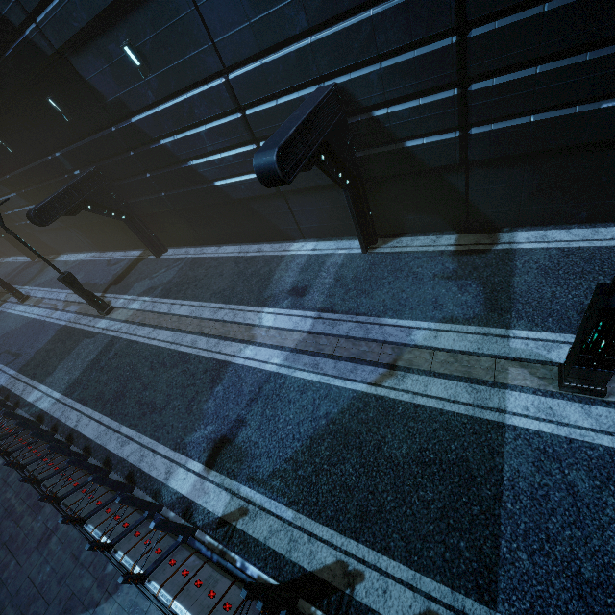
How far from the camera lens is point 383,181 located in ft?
30.8

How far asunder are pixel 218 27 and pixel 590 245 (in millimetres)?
10929

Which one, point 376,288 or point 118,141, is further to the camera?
point 118,141

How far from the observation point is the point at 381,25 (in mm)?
6500

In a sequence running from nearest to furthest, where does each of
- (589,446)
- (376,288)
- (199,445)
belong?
1. (589,446)
2. (199,445)
3. (376,288)

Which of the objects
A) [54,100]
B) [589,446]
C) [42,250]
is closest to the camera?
[589,446]

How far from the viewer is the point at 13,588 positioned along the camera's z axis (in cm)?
731

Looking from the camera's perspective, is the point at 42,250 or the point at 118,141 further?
the point at 42,250

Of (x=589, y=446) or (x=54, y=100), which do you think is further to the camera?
(x=54, y=100)

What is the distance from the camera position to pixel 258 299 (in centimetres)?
1123

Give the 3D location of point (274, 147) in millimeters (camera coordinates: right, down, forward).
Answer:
(-636, -3071, 5902)

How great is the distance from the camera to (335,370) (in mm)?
8008

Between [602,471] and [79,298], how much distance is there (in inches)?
860

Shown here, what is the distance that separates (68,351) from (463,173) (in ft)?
55.6

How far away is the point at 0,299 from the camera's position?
22703 millimetres

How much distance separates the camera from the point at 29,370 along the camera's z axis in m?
14.0

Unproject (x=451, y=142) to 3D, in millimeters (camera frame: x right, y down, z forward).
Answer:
(3590, -4118, 7684)

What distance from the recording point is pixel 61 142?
1398cm

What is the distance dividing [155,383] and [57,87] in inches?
462

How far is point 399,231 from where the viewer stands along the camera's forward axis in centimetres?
1057

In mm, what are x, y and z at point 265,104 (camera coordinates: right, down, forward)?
(-1200, -5835, 8828)

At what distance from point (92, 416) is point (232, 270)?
7205 millimetres

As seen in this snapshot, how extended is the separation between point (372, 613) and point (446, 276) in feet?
24.5
